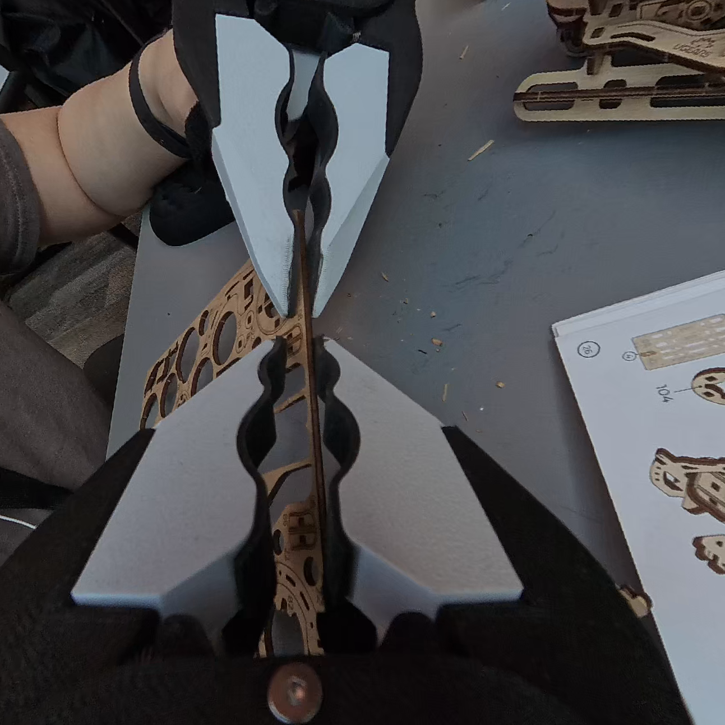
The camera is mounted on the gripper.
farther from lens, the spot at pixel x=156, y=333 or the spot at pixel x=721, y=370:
spot at pixel x=156, y=333
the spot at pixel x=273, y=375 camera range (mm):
123
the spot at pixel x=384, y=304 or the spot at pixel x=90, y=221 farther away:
spot at pixel x=90, y=221
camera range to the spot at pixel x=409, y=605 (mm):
65
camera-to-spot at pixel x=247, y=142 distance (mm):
147
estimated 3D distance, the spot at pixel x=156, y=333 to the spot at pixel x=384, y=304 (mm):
175
